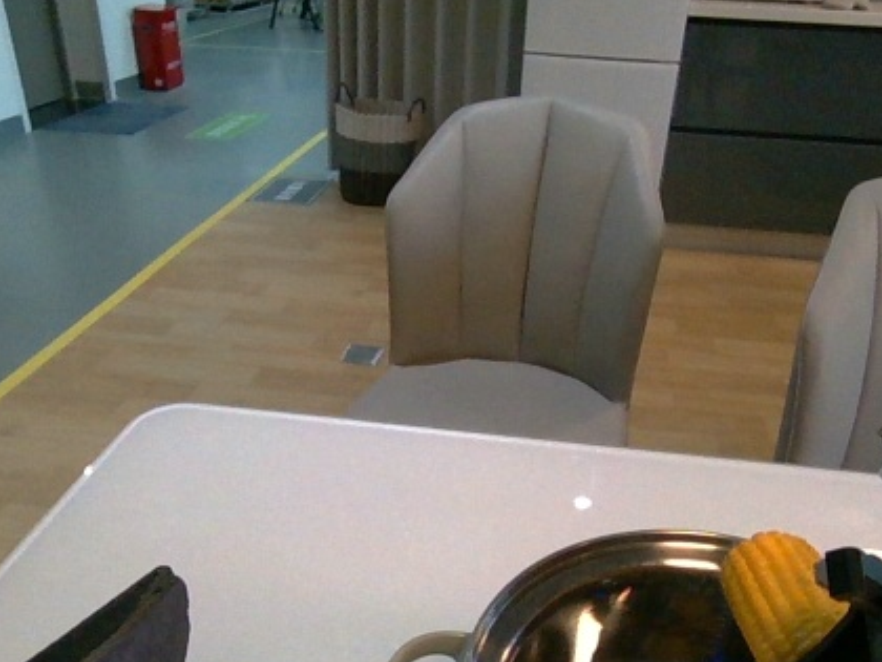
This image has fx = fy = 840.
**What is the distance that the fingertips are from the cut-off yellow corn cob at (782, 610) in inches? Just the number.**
10.0

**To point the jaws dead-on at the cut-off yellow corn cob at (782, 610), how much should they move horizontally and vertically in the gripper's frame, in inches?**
4.7 right and 6.0 down

